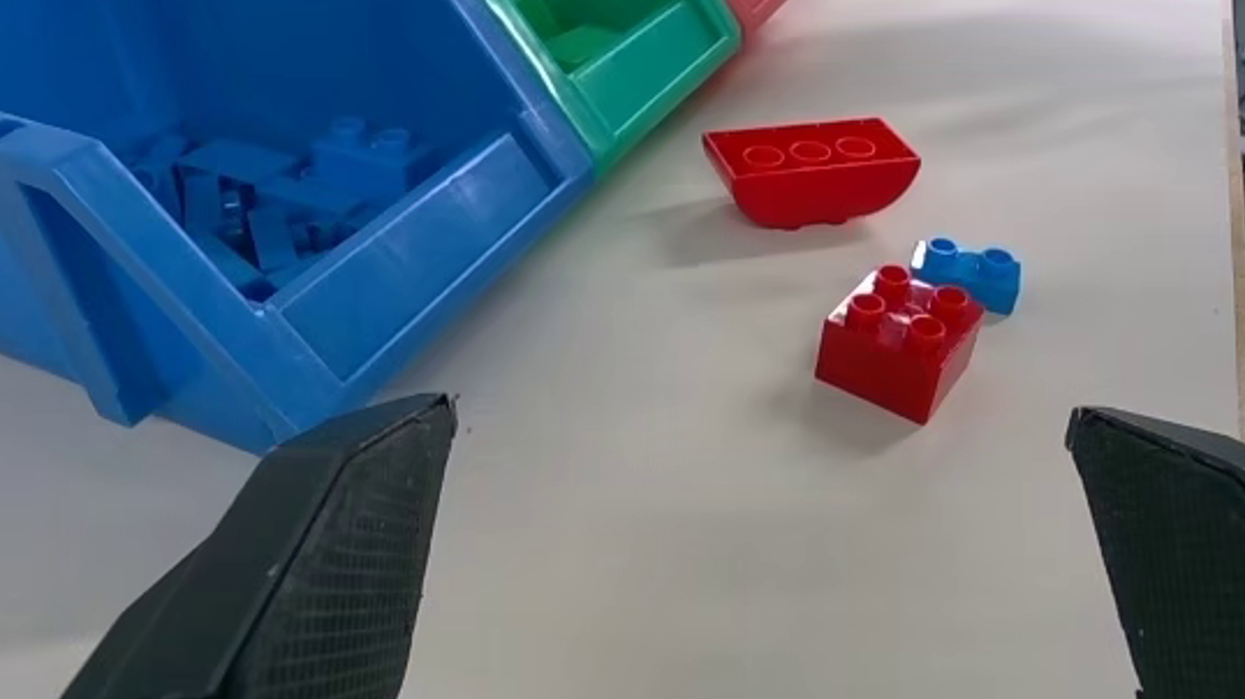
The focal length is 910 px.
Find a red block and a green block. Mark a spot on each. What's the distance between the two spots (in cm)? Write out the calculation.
Red block: pixel (901, 336), depth ≈ 22.4 cm
Green block: pixel (619, 68), depth ≈ 28.7 cm
Offset in the image plane ≈ 11.5 cm
Depth offset = 28.7 - 22.4 = 6.3 cm
Straight-line distance = √(offset in the image plane² + depth offset²) = √(11.5² + 6.3²) = 13.1 cm
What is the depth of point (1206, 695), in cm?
7.4
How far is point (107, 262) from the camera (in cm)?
18.2
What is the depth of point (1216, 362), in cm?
24.5
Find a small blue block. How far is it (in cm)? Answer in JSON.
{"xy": [269, 221], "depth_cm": 25.6}
